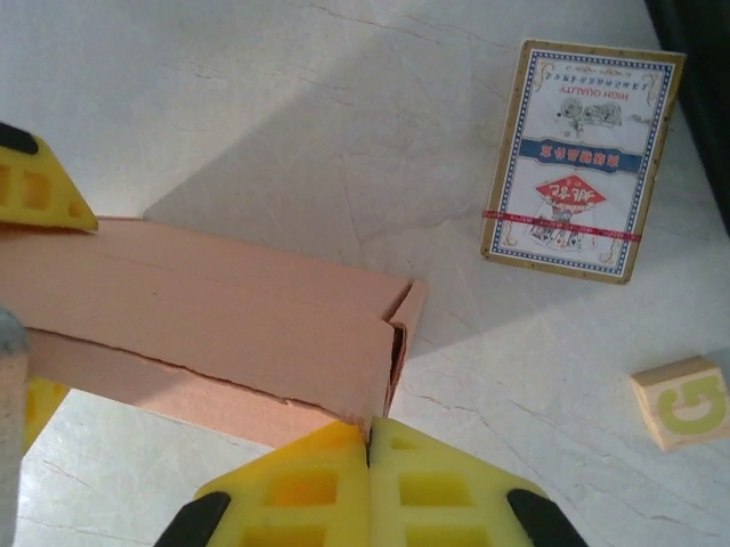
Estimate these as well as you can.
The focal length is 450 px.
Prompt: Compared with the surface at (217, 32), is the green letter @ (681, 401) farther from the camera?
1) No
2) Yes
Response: 1) No

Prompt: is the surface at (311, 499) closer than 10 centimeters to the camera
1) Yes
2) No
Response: 1) Yes

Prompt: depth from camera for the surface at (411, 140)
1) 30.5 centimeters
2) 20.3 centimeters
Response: 2) 20.3 centimeters

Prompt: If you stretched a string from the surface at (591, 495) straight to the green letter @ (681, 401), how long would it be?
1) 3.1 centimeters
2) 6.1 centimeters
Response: 2) 6.1 centimeters

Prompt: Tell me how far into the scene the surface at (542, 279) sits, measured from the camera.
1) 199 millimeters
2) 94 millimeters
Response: 1) 199 millimeters

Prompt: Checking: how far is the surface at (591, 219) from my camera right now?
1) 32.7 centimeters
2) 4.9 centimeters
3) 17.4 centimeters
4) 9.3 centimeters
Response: 3) 17.4 centimeters

